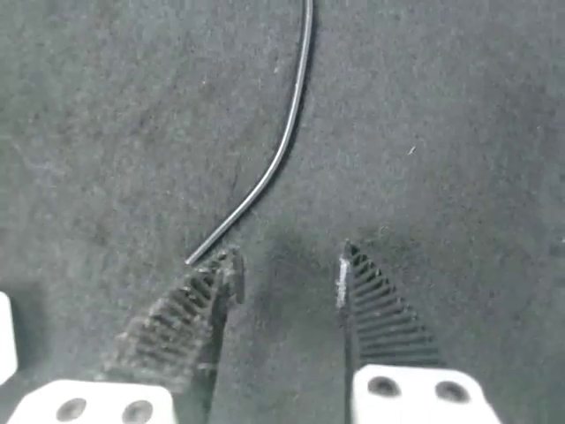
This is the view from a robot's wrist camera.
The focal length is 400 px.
<question>Which would the camera see as farther away: the spot at pixel (99, 411) or the spot at pixel (220, 394)?</question>
<answer>The spot at pixel (220, 394).</answer>
<question>Depth estimate for the spot at pixel (210, 325), please. [mm]</question>
<answer>97 mm.</answer>
<question>Depth reading at the spot at pixel (147, 375) in mm?</question>
<answer>81 mm.</answer>
<question>Say whether the spot at pixel (131, 60) is located less than 300 mm from the camera that shot this.</question>
<answer>Yes.</answer>
